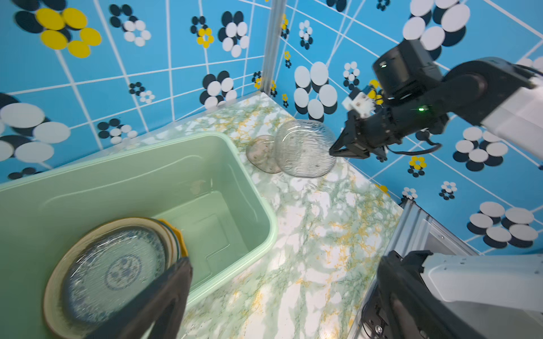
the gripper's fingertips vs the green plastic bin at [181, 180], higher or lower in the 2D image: Lower
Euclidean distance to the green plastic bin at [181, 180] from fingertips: 0.405 m
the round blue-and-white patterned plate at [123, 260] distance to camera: 0.360 m
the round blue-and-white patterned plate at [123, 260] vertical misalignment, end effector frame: 0.235 m down
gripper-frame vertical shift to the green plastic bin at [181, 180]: 0.147 m down
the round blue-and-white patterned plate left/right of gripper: Left
